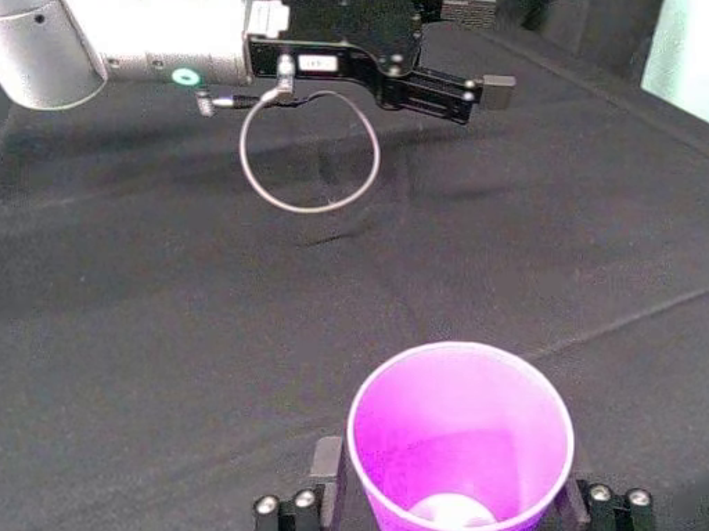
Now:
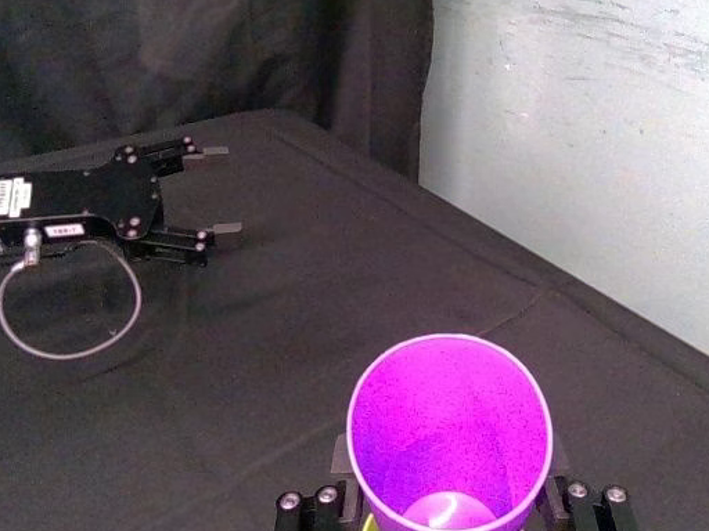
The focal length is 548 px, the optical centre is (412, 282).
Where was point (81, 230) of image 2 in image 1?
[334, 65]
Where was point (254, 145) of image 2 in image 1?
[463, 44]
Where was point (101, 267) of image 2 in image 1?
[316, 141]
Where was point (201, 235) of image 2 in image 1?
[469, 84]
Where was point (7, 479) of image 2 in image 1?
[235, 328]
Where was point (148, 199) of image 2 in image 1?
[411, 37]
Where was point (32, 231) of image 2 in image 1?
[286, 58]
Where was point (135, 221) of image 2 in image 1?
[397, 58]
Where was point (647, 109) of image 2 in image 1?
out of view
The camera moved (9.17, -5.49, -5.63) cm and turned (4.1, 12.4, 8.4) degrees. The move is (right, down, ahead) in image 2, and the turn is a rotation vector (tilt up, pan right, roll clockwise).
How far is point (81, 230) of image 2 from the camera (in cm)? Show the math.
Same point in image 1: (334, 65)
Lens distortion: small
Without the rotation = (334, 65) rotated by (-4.1, -12.4, -8.4) degrees = (181, 120)
Parallax in y = 120 - 230 = -110 px
Pixels from centre = 120 - 282 = -162 px
Depth = (focal length · move down - pixels from centre · move ahead) / parallax = (548 · (-5.49) - (-162) · (-5.63)) / (-110) = (-3008.52 - 912.06) / (-110) = -3920.58 / (-110) = 35.6 cm
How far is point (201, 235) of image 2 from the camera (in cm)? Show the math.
Same point in image 1: (469, 84)
Lens distortion: small
Without the rotation = (469, 84) rotated by (-4.1, -12.4, -8.4) degrees = (324, 129)
Parallax in x = 324 - 201 = 123 px
Pixels from centre = 324 - 412 = -88 px
Depth = (focal length · move right - pixels from centre · move ahead) / parallax = (548 · 9.17 - (-88) · (-5.63)) / 123 = (5025.16 - 495.44) / 123 = 4529.72 / 123 = 36.8 cm
